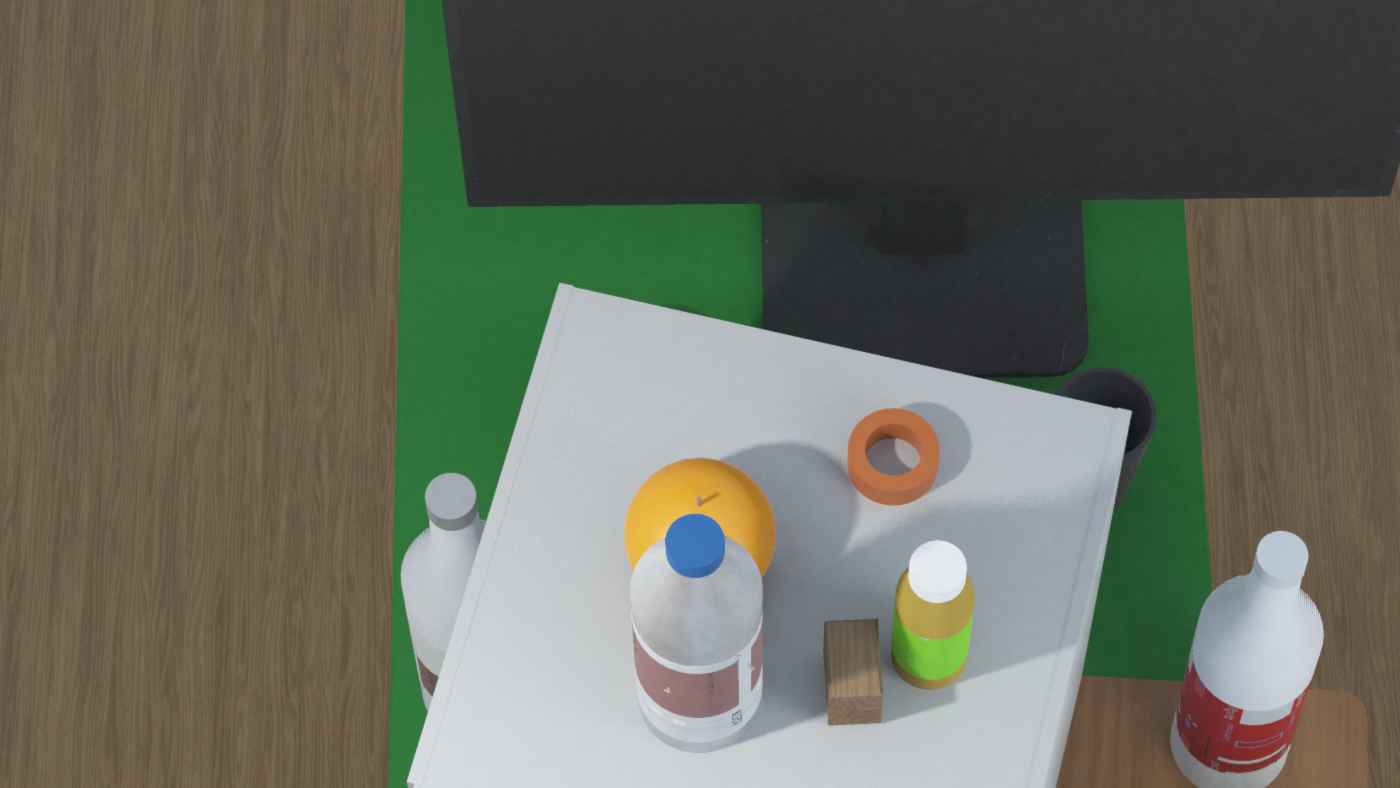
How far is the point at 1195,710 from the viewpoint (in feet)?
8.50

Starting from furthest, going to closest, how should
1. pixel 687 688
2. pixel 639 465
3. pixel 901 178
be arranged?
1. pixel 901 178
2. pixel 639 465
3. pixel 687 688

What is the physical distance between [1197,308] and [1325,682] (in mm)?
382

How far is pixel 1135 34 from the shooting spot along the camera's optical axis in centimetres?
256.1

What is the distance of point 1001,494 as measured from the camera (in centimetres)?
232.7

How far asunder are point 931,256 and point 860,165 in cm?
15.3

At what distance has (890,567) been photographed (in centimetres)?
230.9

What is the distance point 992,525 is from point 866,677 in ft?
0.45

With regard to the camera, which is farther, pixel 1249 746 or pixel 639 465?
pixel 1249 746

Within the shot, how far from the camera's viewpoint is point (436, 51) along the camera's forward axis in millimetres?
2927

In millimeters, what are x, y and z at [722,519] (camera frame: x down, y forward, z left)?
(68, 2241, -12)

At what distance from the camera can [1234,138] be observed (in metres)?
2.68

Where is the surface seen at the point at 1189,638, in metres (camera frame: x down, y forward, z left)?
(0.160, 2.727, -0.321)

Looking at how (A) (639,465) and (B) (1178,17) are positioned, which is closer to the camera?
(A) (639,465)

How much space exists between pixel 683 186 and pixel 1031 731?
597 mm

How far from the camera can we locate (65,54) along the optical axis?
3966 mm

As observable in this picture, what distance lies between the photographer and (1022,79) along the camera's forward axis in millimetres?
2610

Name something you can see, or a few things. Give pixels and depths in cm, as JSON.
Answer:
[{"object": "bottle", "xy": [1248, 672], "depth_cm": 250.2}]
